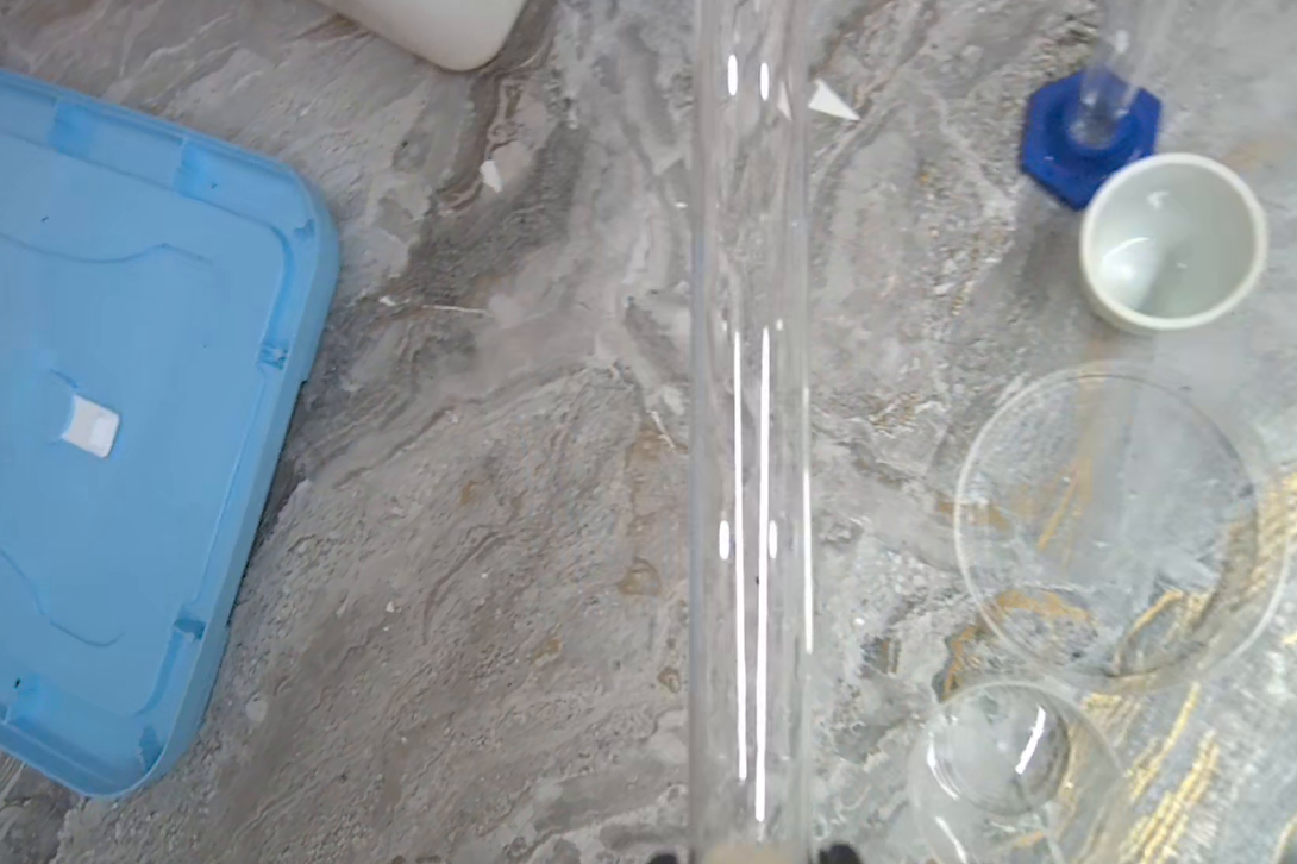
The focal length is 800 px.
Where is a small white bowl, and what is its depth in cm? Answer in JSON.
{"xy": [1173, 219], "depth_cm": 23.3}
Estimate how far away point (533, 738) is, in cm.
28.7
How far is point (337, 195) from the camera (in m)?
0.325
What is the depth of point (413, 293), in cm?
31.3
